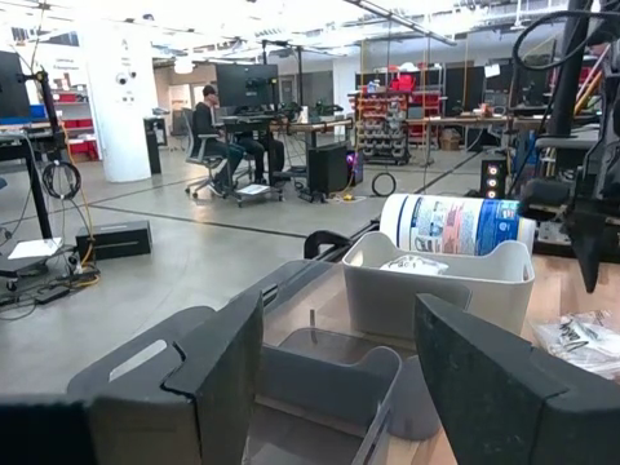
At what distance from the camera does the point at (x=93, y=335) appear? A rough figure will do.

Approximately 1.78 m

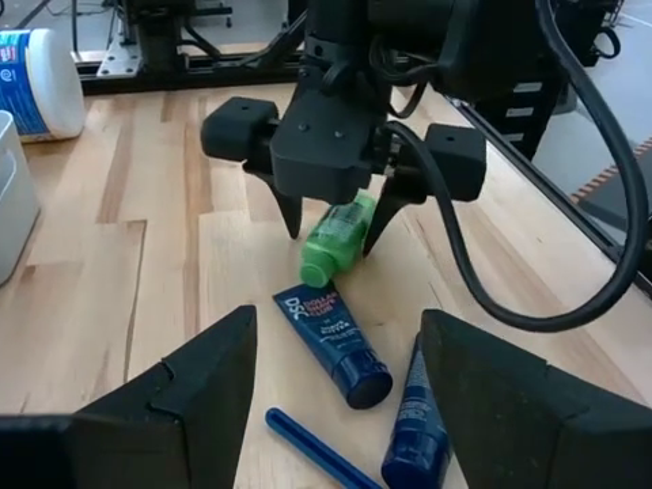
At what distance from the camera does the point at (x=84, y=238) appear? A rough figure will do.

Approximately 0.34 m

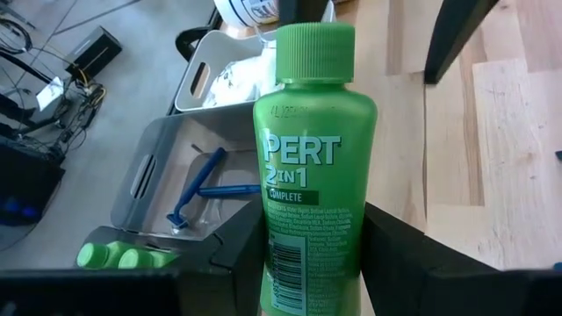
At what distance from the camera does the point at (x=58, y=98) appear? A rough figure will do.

Approximately 2.69 m

